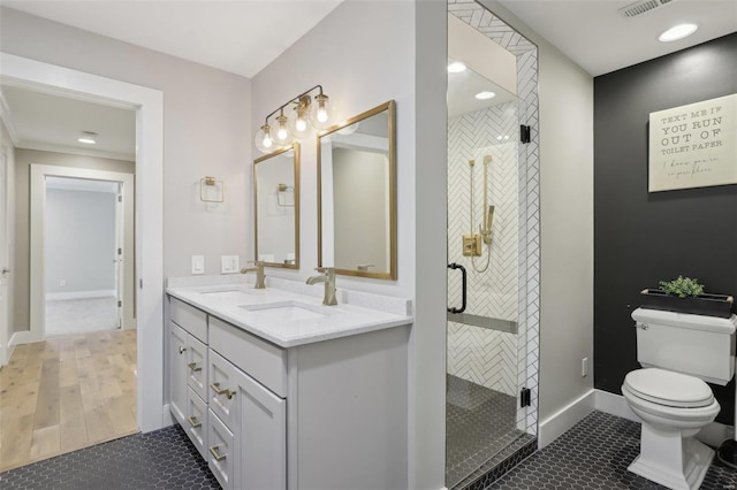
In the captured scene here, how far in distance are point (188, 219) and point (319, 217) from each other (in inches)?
40.1

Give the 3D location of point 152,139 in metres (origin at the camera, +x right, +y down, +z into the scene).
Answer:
(-1.33, -0.65, 2.36)

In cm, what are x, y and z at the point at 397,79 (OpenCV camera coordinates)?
(12, -69, 160)

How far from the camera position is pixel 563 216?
2.38m

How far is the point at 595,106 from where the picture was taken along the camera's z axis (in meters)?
2.66

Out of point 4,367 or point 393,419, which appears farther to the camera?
point 4,367

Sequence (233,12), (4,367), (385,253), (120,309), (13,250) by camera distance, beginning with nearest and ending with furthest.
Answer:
(385,253)
(233,12)
(4,367)
(13,250)
(120,309)

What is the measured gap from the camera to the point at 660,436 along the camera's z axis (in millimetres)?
1900

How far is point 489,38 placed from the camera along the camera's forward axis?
2.06 metres

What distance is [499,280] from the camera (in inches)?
114

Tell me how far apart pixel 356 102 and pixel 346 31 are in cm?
38

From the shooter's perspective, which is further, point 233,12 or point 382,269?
point 233,12

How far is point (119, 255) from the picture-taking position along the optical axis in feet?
16.4

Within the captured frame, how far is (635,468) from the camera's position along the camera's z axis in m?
1.94

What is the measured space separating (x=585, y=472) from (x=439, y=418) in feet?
3.03

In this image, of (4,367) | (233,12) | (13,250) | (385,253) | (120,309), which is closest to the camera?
(385,253)

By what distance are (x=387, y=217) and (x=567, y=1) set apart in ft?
4.68

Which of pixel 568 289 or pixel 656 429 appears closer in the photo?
pixel 656 429

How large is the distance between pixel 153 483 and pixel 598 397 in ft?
9.00

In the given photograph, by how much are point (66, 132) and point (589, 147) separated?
4.91 meters

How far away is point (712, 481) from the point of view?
1.88 m

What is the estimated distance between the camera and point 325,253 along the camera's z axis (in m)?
2.03

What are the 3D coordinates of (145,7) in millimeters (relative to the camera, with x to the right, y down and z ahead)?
(-1145, -1222, 1963)
